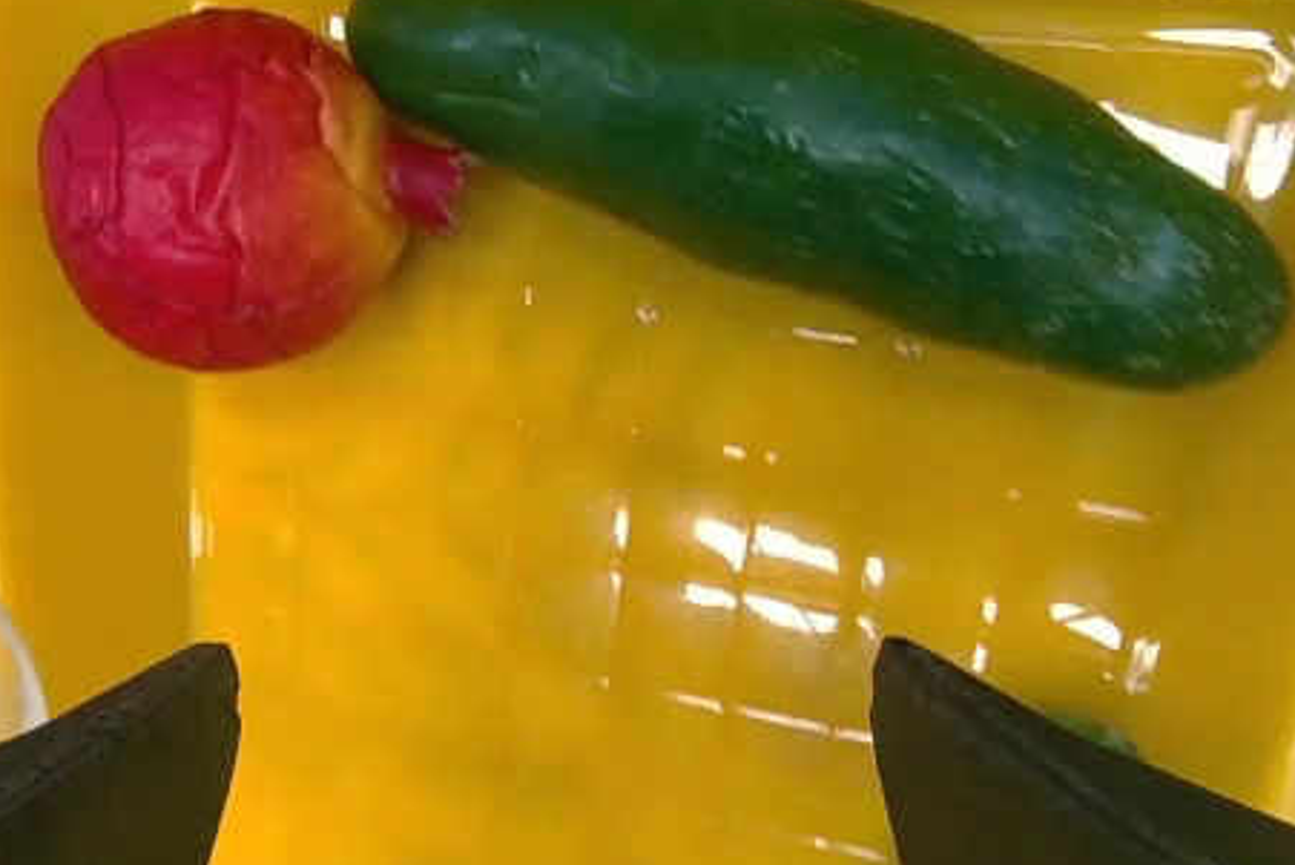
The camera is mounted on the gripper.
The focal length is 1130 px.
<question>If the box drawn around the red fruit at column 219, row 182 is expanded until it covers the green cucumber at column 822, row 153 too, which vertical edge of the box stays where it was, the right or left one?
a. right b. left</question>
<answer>b</answer>
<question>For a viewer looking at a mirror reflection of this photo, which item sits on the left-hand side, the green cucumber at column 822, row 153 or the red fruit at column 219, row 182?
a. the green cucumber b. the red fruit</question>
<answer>a</answer>
